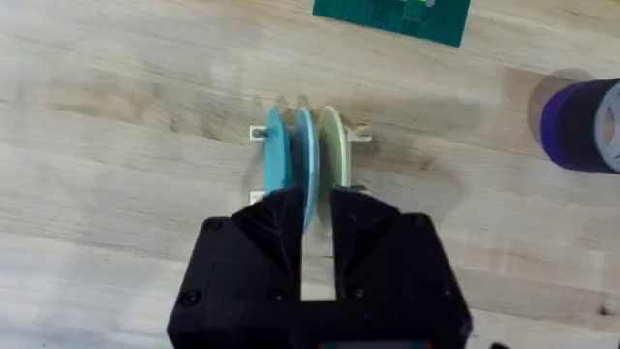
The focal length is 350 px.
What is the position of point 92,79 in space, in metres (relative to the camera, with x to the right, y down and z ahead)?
(-0.227, -0.092, 0.362)

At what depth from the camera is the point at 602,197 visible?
40.5 cm

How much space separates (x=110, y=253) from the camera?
0.378 metres

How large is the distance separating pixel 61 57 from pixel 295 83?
0.782 ft

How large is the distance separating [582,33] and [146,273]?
54.2 cm

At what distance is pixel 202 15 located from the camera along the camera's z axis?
36.2 cm

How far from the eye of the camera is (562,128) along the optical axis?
1.184ft

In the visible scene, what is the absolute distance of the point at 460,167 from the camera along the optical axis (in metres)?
0.392

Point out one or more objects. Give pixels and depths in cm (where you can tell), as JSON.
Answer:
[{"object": "sky-blue plate", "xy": [305, 156]}, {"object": "rack", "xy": [259, 133], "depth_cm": 35.5}]

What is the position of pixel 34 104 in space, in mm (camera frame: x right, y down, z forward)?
(-286, -67, 361)

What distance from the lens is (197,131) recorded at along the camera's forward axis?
0.372 meters

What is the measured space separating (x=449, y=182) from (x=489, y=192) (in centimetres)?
4.7

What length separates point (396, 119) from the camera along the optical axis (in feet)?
1.259

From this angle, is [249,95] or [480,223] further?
[480,223]

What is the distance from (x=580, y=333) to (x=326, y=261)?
0.316 metres

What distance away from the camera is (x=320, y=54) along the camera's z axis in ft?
1.223
